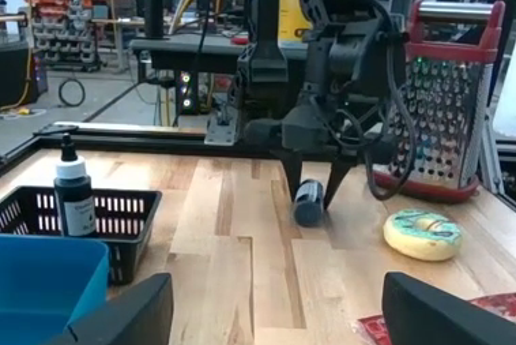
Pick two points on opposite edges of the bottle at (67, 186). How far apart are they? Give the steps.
Actual size ≈ 3.2 cm
Edge pixels: (55, 188), (90, 183)
Size in the image = sqrt((90 - 55)^2 + (188 - 183)^2) = 35 px
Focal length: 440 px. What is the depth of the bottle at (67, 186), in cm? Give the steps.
Depth = focal length * actual size / size in the image = 440 * 3.2 / 35 = 40.2 cm
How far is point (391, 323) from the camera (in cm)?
10.2
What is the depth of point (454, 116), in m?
0.592
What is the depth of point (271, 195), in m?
0.613
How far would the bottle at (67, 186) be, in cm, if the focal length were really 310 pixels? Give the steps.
Depth = focal length * actual size / size in the image = 310 * 3.2 / 35 = 28.3 cm
